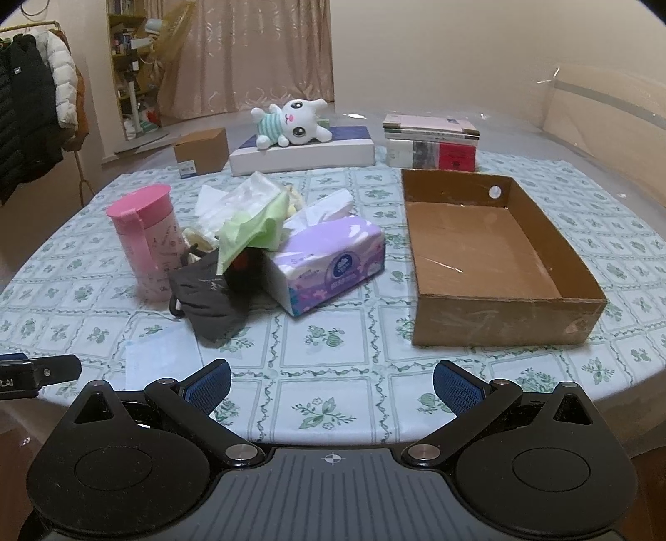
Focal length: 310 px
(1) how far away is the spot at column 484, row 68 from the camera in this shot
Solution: Roughly 118.4 cm from the viewpoint.
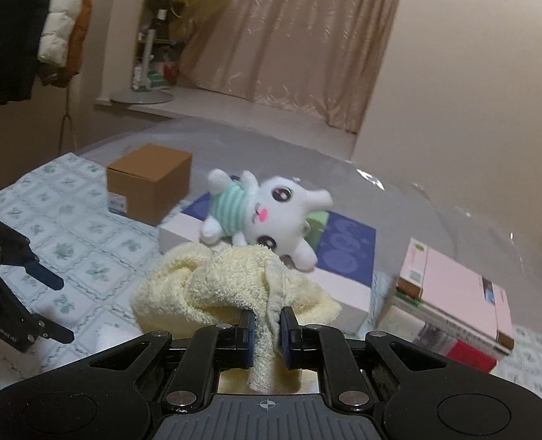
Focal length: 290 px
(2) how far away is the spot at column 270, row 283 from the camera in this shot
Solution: Roughly 13.0 cm from the viewpoint.
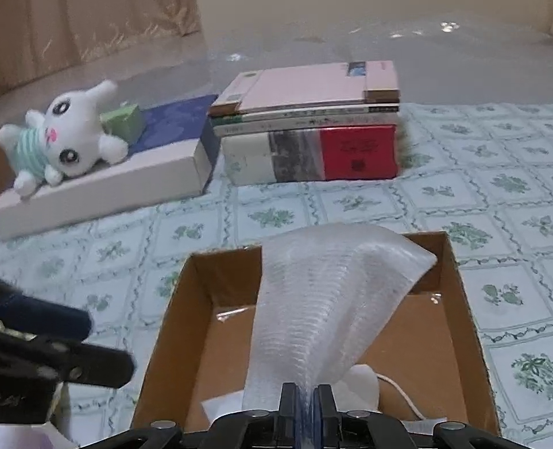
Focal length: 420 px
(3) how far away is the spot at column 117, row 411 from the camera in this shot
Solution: Roughly 31.6 cm from the viewpoint.
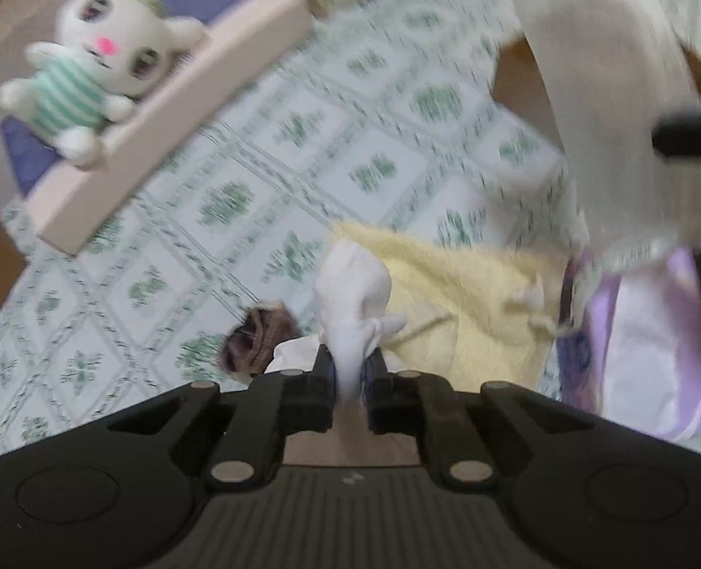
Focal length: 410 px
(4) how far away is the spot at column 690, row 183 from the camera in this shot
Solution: Roughly 13.8 cm from the viewpoint.
